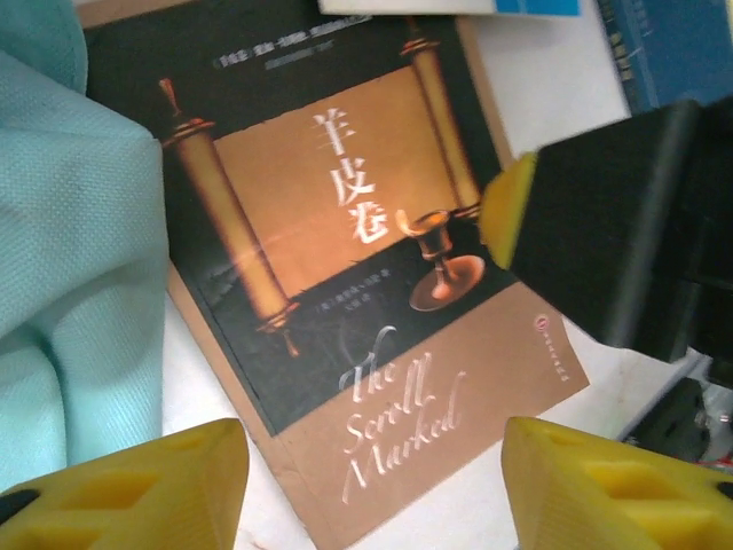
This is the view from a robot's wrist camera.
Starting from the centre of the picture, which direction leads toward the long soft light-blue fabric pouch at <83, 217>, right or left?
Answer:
left
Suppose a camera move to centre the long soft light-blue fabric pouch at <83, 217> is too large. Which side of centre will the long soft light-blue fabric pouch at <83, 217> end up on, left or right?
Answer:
right
